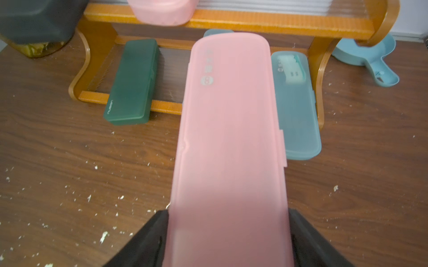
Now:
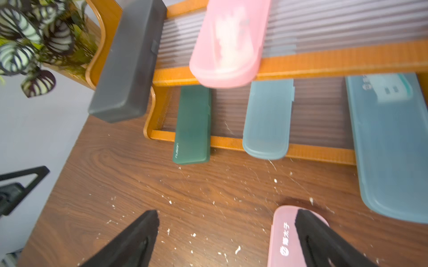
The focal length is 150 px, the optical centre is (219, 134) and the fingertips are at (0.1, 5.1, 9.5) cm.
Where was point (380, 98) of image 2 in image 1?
[287, 78]
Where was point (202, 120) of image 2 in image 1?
[143, 81]
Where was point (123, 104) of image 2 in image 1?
[38, 13]
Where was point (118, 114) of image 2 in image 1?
[30, 28]
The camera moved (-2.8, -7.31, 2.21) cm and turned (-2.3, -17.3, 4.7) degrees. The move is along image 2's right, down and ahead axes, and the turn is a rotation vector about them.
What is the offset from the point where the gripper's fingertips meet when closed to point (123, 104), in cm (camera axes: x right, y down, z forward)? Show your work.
Match in image 1: (38, 13)
Lens distortion: small, but non-square pixels can throw off triangulation
Estimated depth ≈ 17.0 cm
Right of the camera ≈ -11.0 cm
Down from the camera ≈ -3.1 cm
From the fingertips = (right, down, depth) - fingertips = (-11.0, -3.1, 17.0) - (0.1, 5.1, 9.5) = (-11.1, -8.2, 7.5) cm
Would the fingertips close on that exact spot? no
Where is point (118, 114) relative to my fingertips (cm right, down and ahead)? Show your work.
Match in image 1: (30, 28)
Lens distortion: small, but non-square pixels can throw off triangulation
Estimated depth ≈ 17.8 cm
Right of the camera ≈ -12.1 cm
Down from the camera ≈ -2.2 cm
From the fingertips = (right, down, depth) - fingertips = (-12.1, -2.2, 17.8) - (0.1, 5.1, 9.5) = (-12.2, -7.3, 8.3) cm
Would the fingertips close on that exact spot? no
